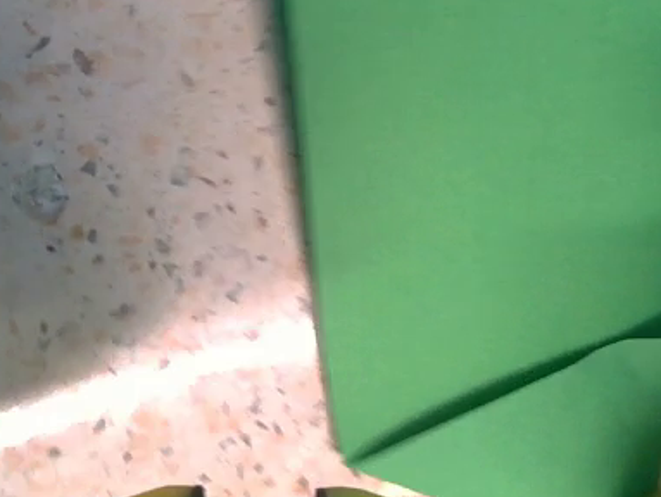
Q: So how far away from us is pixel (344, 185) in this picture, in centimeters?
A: 12.0 cm
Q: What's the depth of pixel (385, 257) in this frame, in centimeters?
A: 12.9 cm
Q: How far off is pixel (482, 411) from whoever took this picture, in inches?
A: 6.2 in
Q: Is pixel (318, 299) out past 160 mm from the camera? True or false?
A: False
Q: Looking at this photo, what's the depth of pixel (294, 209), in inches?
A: 4.6 in
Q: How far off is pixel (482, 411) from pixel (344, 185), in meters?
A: 0.069 m
